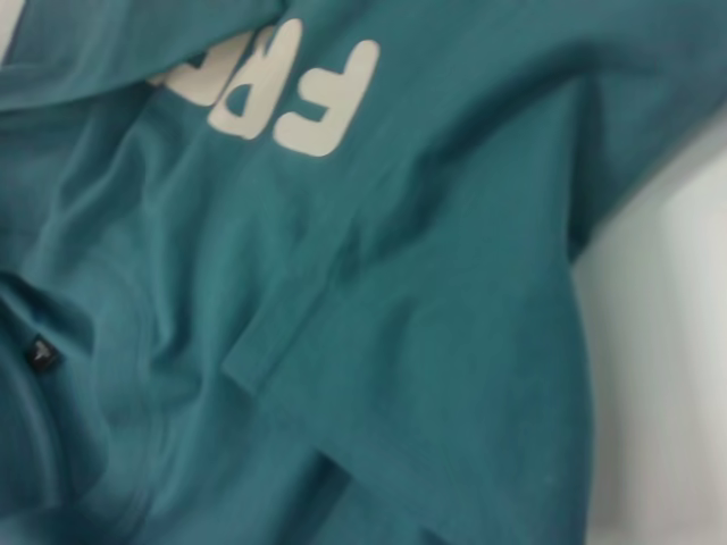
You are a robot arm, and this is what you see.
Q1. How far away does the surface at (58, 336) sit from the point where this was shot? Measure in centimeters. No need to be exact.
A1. 31 centimeters

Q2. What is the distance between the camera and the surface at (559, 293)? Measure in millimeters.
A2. 201 millimeters

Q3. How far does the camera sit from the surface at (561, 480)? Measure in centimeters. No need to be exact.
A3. 19 centimeters

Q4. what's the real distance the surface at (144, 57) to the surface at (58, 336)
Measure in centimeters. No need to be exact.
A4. 13 centimeters

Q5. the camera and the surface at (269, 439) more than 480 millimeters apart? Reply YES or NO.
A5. NO

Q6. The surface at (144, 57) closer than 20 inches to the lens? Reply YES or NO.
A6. YES

